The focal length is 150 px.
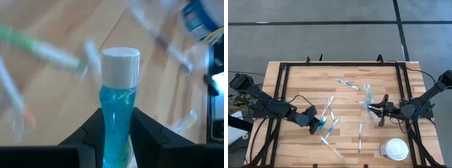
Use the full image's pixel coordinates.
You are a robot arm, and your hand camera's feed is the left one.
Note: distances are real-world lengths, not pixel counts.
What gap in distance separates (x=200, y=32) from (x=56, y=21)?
35.1 centimetres

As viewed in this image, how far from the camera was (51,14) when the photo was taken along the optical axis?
209mm

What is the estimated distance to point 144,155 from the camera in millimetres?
76

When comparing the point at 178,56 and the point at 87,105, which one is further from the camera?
the point at 178,56

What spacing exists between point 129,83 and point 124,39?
20.8 centimetres

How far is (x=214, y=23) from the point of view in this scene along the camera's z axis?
0.36m

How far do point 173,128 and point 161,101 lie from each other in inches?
2.01

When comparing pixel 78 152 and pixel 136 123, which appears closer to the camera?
pixel 78 152

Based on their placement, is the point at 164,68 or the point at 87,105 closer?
the point at 87,105

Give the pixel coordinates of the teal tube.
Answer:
[117,122]

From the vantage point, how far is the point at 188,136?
0.29 m

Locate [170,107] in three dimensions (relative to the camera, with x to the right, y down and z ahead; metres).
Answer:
(0.109, 0.043, 0.286)

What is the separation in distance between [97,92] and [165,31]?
0.826 ft

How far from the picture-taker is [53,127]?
0.538 feet

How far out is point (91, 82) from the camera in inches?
8.22

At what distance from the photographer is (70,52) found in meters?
0.21

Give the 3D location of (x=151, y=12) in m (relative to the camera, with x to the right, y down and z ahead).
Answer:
(0.093, -0.169, 0.360)

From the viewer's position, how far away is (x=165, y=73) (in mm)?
310
